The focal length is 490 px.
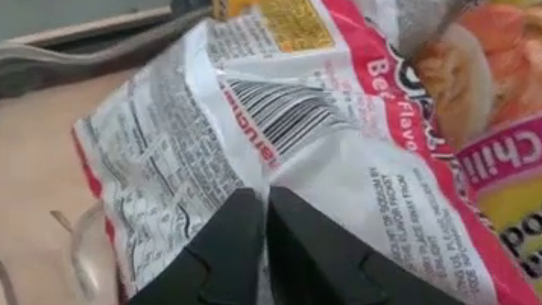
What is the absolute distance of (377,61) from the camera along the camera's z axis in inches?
5.38

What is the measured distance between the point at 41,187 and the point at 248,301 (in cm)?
21.1

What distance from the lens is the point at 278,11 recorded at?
14.1 cm

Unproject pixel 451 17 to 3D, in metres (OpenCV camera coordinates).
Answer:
(0.063, -0.048, 0.177)

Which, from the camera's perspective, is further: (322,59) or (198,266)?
(322,59)

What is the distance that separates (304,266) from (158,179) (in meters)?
0.074

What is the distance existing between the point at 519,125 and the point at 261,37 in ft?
0.291

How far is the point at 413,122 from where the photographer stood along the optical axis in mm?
132

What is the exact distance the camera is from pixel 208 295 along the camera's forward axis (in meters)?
0.062

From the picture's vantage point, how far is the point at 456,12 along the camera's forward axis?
0.576 feet

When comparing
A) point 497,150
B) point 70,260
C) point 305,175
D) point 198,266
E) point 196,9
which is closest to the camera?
point 198,266

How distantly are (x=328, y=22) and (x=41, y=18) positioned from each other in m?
1.617

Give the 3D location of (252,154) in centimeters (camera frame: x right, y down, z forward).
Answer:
(-0.5, 0.0, 12.4)

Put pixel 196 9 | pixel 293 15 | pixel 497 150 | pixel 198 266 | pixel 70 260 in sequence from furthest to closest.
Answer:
pixel 196 9
pixel 70 260
pixel 497 150
pixel 293 15
pixel 198 266

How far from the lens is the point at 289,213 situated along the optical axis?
0.092 meters

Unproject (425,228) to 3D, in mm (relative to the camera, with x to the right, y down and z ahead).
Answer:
(35, 17, 116)

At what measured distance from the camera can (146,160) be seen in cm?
14.3

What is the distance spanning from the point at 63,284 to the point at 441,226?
17.1cm

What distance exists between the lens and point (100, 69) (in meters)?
0.278

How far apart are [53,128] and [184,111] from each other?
15.5cm

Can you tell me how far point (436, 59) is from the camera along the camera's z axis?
185 millimetres

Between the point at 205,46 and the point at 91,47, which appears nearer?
the point at 205,46
